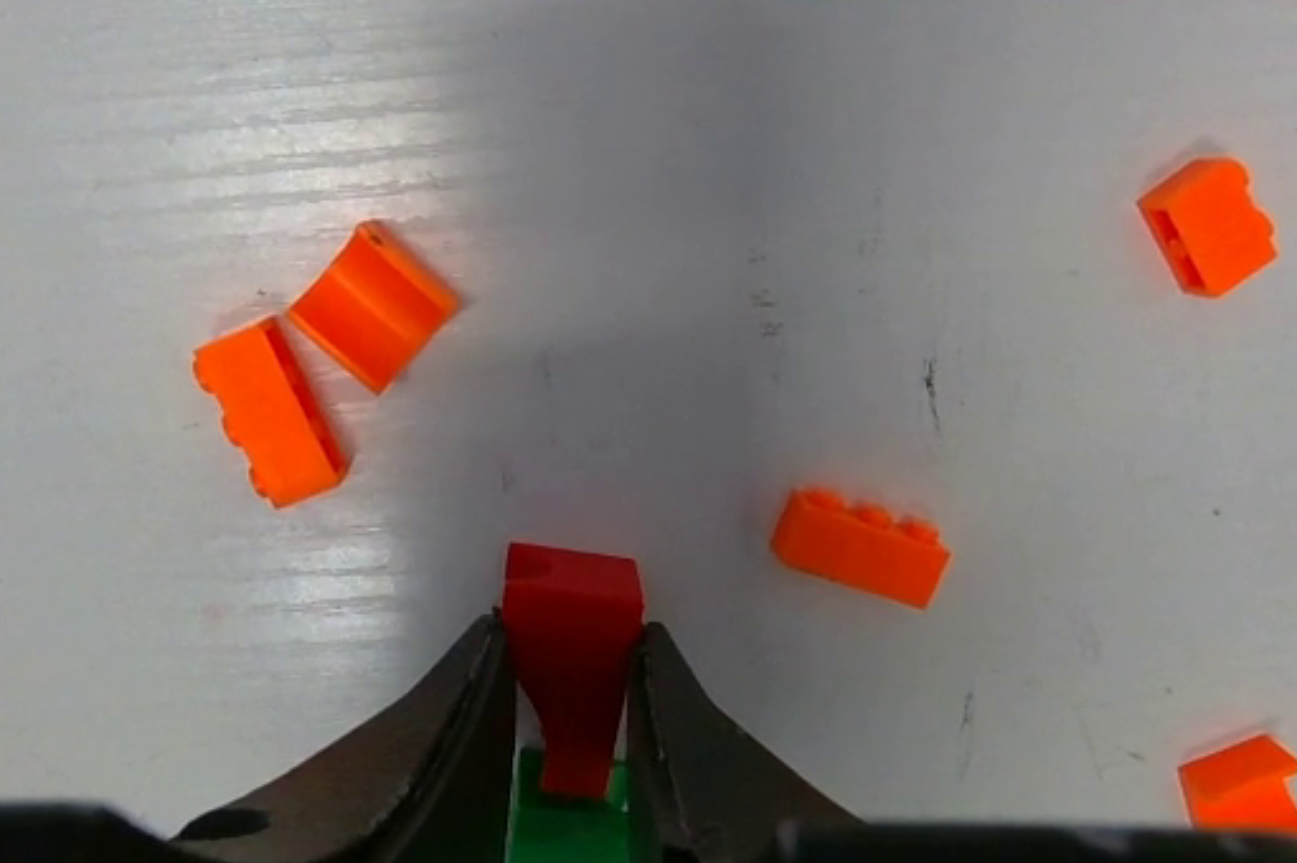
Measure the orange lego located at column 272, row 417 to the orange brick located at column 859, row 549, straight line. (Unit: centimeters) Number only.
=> 8
